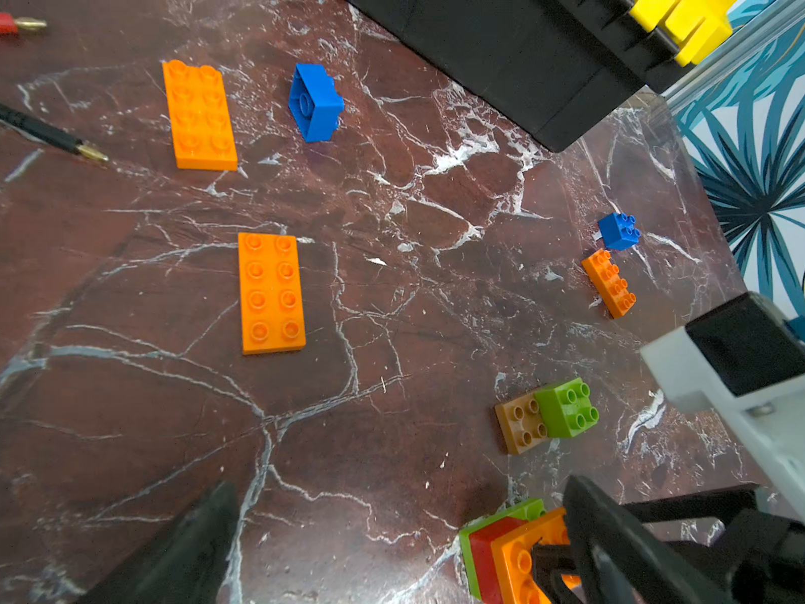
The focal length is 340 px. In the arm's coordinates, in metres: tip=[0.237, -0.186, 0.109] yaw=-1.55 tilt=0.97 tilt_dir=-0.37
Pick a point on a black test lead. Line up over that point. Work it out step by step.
Black test lead: at (38, 128)
Spot straight below the gripper: (307, 475)
Gap right in the picture ≈ -0.149 m
Gap up in the picture ≈ 0.148 m
Picture right, in the arm's axes = (cos(yaw), sin(yaw)) = (cos(-1.55), sin(-1.55)) = (0.021, -1.000)
Picture up, in the arm's axes = (-sin(yaw), cos(yaw)) = (1.000, 0.021)
Move = gap right × picture right + gap up × picture up = -0.149 × (0.021, -1.000) + 0.148 × (1.000, 0.021) = (0.145, 0.152) m
New position = tip + move = (0.237, -0.186) + (0.145, 0.152) = (0.382, -0.034) m
Distance to move = √(0.145² + 0.152²) = 0.210 m
Lined up already (within 0.02 m)? 0.210 ≥ 0.02, so no
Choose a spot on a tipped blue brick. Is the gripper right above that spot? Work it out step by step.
Tipped blue brick: at (315, 101)
Spot straight below the gripper: (307, 475)
Gap right in the picture ≈ -0.024 m, ignoring height (the point only appears right of the landing spot because of the viewpoint)
Gap up in the picture ≈ 0.205 m
Picture right, in the arm's axes = (cos(yaw), sin(yaw)) = (cos(-1.55), sin(-1.55)) = (0.021, -1.000)
Picture up, in the arm's axes = (-sin(yaw), cos(yaw)) = (1.000, 0.021)
Move = gap right × picture right + gap up × picture up = -0.024 × (0.021, -1.000) + 0.205 × (1.000, 0.021) = (0.204, 0.028) m
New position = tip + move = (0.237, -0.186) + (0.204, 0.028) = (0.441, -0.158) m
Distance to move = √(0.204² + 0.028²) = 0.206 m
Lined up (within 0.02 m)? 0.206 ≥ 0.02, so no
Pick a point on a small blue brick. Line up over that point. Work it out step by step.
Small blue brick: at (618, 230)
Spot straight below the gripper: (307, 475)
Gap right in the picture ≈ 0.311 m
Gap up in the picture ≈ 0.218 m
Picture right, in the arm's axes = (cos(yaw), sin(yaw)) = (cos(-1.55), sin(-1.55)) = (0.021, -1.000)
Picture up, in the arm's axes = (-sin(yaw), cos(yaw)) = (1.000, 0.021)
Move = gap right × picture right + gap up × picture up = 0.311 × (0.021, -1.000) + 0.218 × (1.000, 0.021) = (0.225, -0.306) m
New position = tip + move = (0.237, -0.186) + (0.225, -0.306) = (0.462, -0.492) m
Distance to move = √(0.225² + (-0.306)²) = 0.380 m
Lined up already (within 0.02 m)? 0.380 ≥ 0.02, so no
